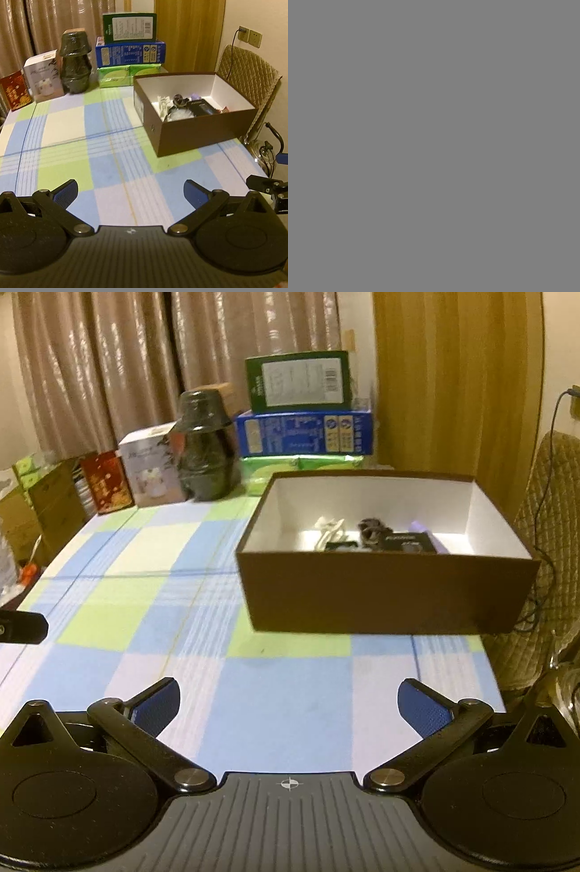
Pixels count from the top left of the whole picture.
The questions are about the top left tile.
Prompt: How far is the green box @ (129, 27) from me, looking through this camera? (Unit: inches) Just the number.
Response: 18.8

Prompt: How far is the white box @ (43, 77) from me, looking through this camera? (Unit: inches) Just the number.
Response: 19.6

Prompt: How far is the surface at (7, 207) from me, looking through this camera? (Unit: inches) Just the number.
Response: 2.5

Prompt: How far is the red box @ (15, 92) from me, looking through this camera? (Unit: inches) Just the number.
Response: 18.6

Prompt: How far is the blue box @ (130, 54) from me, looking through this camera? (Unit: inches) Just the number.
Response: 21.8

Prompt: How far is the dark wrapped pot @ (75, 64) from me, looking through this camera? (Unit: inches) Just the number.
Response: 20.2

